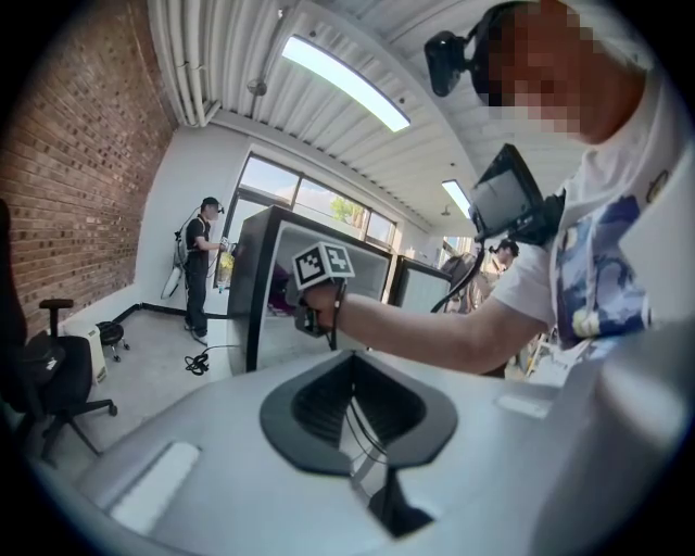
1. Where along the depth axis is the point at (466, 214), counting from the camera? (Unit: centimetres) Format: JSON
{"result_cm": 226.0}
